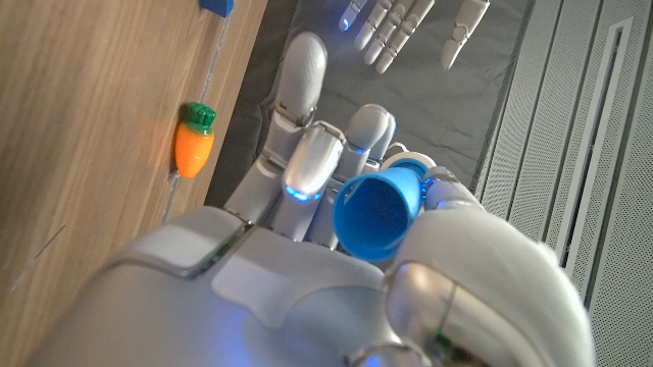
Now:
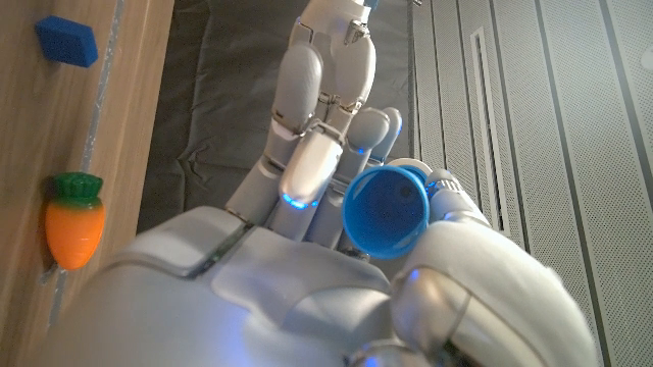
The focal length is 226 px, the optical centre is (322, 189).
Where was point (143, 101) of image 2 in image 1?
[243, 46]
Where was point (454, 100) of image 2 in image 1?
[557, 106]
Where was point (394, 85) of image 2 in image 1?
[487, 74]
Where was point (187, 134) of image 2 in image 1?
[270, 83]
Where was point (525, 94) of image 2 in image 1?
out of view
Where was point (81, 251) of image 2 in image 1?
[196, 165]
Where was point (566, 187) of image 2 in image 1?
out of view
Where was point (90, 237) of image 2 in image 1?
[203, 156]
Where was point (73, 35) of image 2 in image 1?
out of view
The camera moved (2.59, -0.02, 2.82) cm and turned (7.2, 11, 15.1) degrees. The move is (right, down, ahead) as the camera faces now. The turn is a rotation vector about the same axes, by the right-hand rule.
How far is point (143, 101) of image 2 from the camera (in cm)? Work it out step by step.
Match in image 1: (243, 46)
Lens distortion: small, but non-square pixels can throw off triangulation
Estimated depth ≈ 42.6 cm
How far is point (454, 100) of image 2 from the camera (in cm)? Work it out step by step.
Match in image 1: (557, 106)
Lens distortion: small, but non-square pixels can throw off triangulation
Estimated depth ≈ 105.0 cm
